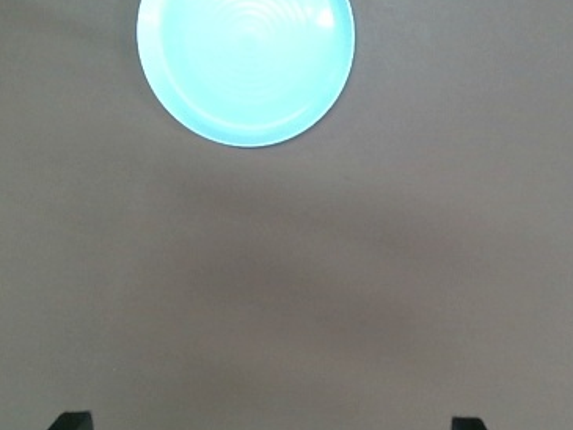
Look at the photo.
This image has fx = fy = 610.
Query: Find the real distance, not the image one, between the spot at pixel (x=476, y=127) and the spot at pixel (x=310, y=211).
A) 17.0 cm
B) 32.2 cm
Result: A
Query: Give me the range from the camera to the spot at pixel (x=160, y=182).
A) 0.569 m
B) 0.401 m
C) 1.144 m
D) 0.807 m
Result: A
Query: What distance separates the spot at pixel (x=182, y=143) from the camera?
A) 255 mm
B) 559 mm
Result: B
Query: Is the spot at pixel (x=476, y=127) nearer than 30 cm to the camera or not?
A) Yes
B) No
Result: B
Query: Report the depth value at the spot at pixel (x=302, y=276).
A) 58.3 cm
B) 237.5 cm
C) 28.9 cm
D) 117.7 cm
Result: A
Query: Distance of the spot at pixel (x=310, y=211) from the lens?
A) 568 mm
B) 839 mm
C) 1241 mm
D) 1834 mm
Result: A
